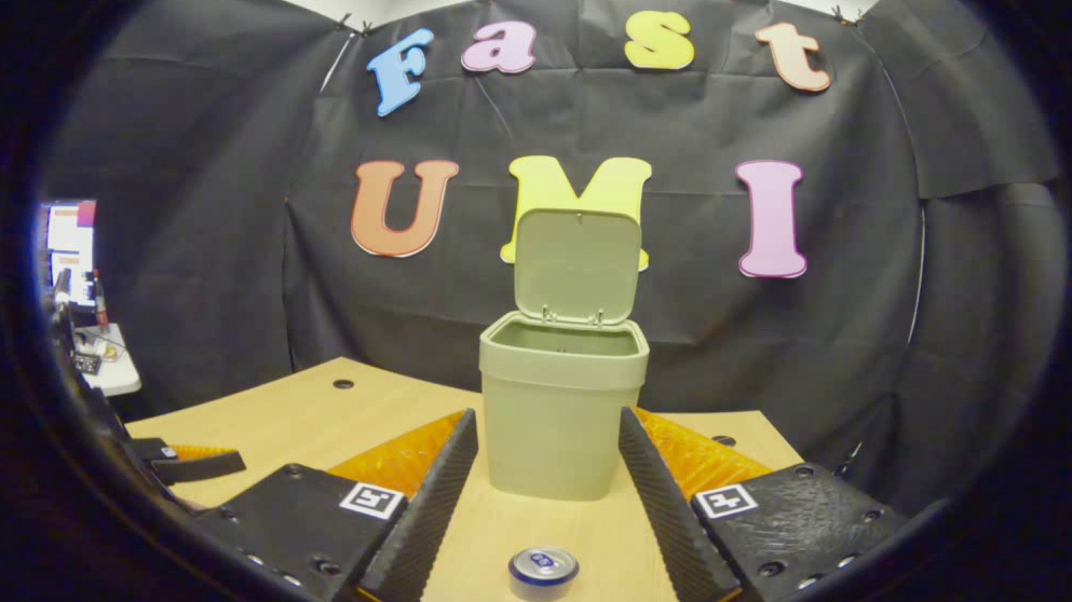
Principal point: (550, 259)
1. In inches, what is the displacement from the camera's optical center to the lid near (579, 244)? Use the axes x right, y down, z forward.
(1.6, -1.3, 20.6)
